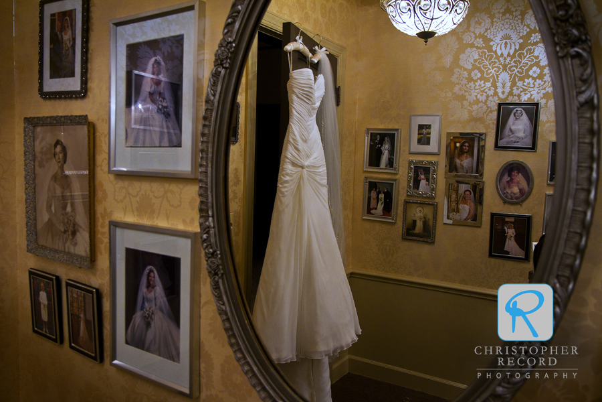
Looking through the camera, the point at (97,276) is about 161 cm away.
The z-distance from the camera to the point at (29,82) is 175 cm.
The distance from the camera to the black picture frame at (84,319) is 164 cm.
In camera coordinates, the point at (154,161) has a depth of 141 cm.
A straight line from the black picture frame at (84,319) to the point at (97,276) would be 15 cm long.
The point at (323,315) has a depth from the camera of 107 cm.
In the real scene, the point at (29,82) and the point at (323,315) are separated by 135 cm, point to point.
